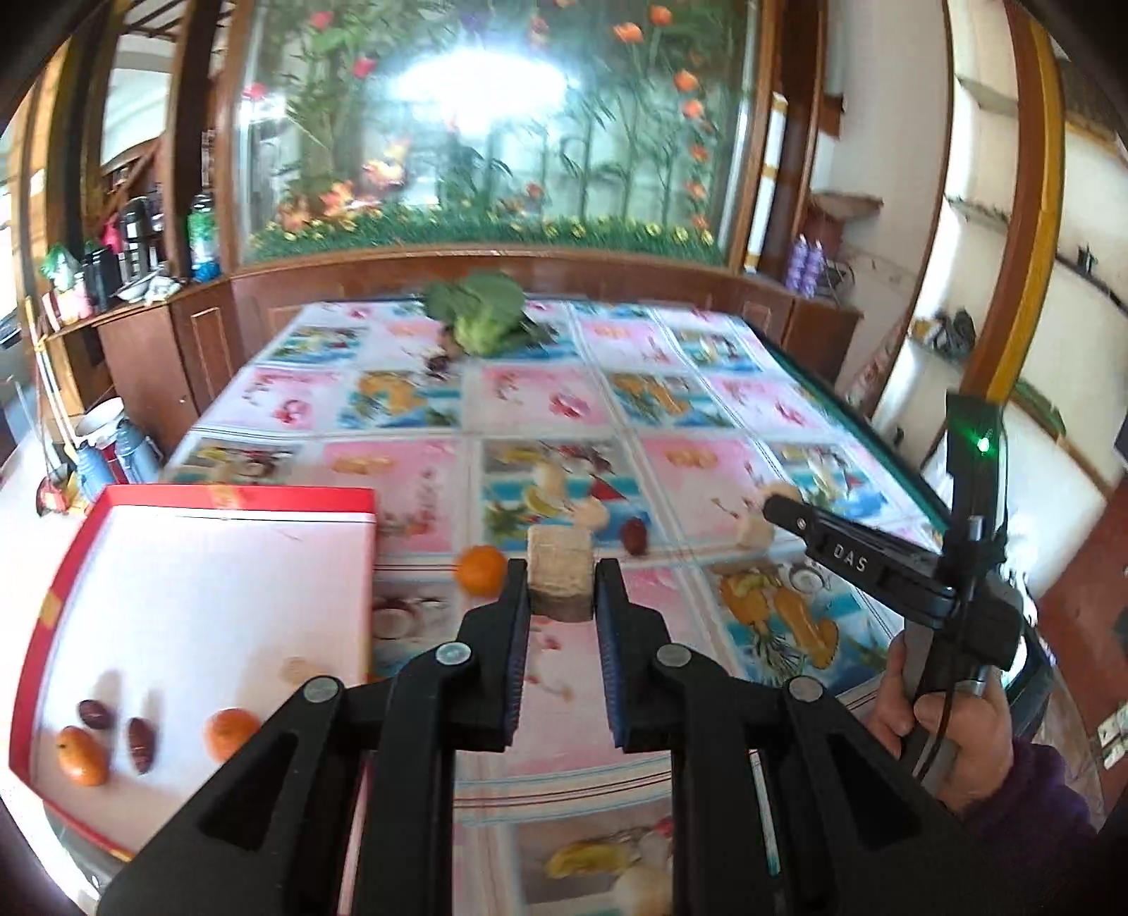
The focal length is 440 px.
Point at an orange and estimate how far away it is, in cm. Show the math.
Position in the image: (479, 571)
Endpoints: (476, 596), (485, 544)
Span in the image = sqrt((485 - 476)^2 + (596 - 544)^2) = 53 px
Actual span: about 3.0 cm
Distance = focal length * actual span / span in the image = 440 * 3.0 / 53 = 24.9 cm
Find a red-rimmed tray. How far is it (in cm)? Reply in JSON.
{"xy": [194, 573], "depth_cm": 20.0}
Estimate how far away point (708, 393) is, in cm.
48.9
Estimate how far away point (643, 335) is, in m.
0.60
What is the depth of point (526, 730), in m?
0.18
